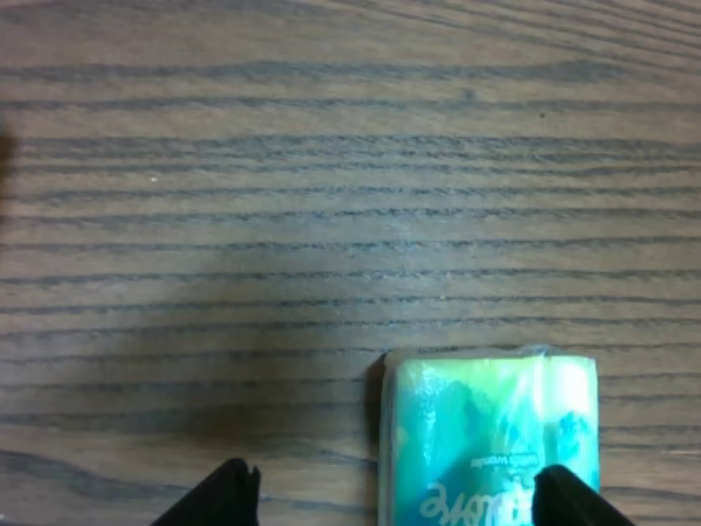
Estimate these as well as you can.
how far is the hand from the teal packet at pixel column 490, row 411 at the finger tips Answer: Something like 3.3cm.
